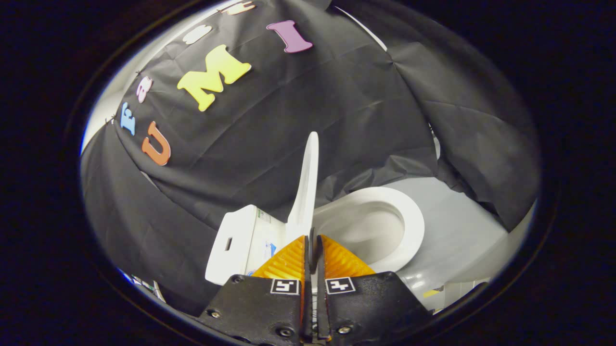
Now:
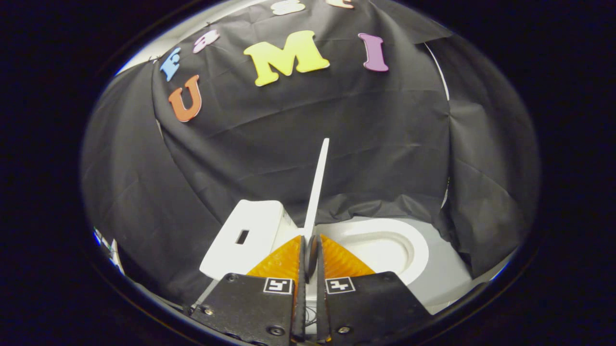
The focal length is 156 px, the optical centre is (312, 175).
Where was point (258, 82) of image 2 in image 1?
[201, 108]
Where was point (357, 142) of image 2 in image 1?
[315, 123]
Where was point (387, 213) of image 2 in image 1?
[383, 180]
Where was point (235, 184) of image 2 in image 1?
[230, 201]
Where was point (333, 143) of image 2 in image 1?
[295, 132]
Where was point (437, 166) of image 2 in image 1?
[411, 117]
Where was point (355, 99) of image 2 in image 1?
[291, 84]
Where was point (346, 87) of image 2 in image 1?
[277, 78]
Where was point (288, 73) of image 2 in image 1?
[221, 89]
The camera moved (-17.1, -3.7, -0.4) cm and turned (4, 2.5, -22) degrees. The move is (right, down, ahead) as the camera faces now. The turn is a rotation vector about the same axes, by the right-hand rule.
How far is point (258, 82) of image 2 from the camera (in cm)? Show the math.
In image 1: (201, 108)
Lens distortion: too large to triangulate
Depth by eye ≈ 67.4 cm
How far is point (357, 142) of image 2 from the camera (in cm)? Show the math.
In image 1: (315, 123)
Lens distortion: too large to triangulate
Depth by eye ≈ 89.3 cm
